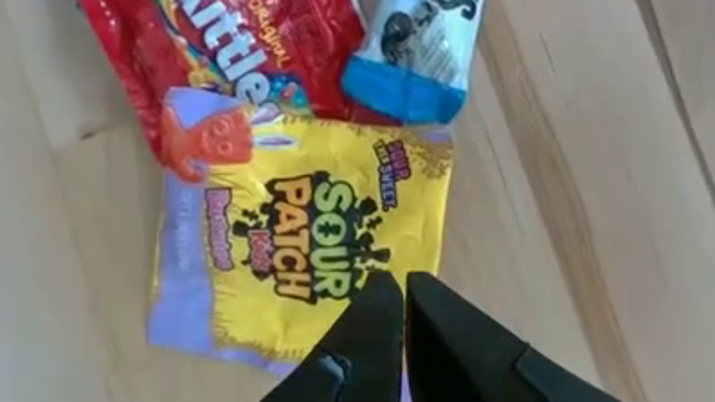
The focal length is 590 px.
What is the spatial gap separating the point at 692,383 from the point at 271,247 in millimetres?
119

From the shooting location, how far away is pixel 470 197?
0.534 feet

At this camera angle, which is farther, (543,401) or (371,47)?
(371,47)

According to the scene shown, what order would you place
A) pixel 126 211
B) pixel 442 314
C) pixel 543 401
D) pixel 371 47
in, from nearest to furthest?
pixel 543 401 < pixel 442 314 < pixel 371 47 < pixel 126 211

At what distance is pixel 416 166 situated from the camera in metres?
0.153

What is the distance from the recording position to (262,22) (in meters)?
0.159

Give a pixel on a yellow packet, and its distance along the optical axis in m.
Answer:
[298, 235], 0.158 m

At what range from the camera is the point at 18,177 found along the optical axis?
18.0 cm

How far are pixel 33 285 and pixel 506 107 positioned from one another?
15.2cm

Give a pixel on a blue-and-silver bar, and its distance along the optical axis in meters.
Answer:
(436, 0), 0.147 meters

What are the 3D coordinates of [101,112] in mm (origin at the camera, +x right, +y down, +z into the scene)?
(-78, -27, 177)

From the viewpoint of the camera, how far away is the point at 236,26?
159 mm

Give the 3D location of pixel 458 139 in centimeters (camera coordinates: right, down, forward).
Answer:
(2.8, -1.7, 16.3)

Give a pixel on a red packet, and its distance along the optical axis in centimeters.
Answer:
[208, 17], 15.9 centimeters

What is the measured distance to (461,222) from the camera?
16.3cm

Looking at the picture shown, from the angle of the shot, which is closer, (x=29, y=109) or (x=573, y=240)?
(x=573, y=240)

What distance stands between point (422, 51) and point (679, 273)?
9.1 cm

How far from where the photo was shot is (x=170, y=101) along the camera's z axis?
160mm

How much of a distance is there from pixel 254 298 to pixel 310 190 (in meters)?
0.035

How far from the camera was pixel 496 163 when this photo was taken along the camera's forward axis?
0.531ft
